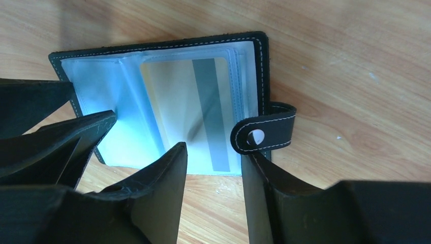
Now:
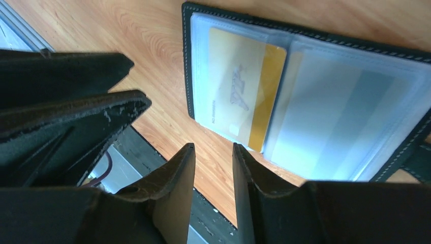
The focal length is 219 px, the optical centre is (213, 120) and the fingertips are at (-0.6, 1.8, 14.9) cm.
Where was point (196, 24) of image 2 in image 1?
[67, 69]
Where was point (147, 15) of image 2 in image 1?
[20, 69]
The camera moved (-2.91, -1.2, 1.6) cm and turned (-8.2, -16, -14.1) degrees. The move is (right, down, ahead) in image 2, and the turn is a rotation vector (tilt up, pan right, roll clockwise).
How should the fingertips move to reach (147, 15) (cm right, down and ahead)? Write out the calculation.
Same point in image 1: (20, 69)
Lens distortion: small
With the camera's turn undone = (20, 69) rotated by (8.2, 16, 14.1) degrees = (120, 12)
Disparity in x = 120 - 147 = -27 px
Pixels from centre = 120 - 213 = -93 px
Depth = (focal length · move right - pixels from centre · move ahead) / disparity = (219 · (-2.91) - (-93) · 1.6) / (-27) = (-637.29 - (-148.8)) / (-27) = -488.49 / (-27) = 18.1 cm
Right of the camera = (x - centre x) · depth / focal length = (147 - 213) · 18.1 / 219 = -5.5 cm
Down from the camera = (y - centre y) · depth / focal length = (15 - 120) · 18.1 / 219 = -8.7 cm
Offset = (right, down, depth) - fingertips = (-5.5, -8.7, 18.1) - (-0.6, 1.8, 14.9) = (-4.9, -10.5, 3.2) cm
If I closed now, would that point be between the fingertips? no
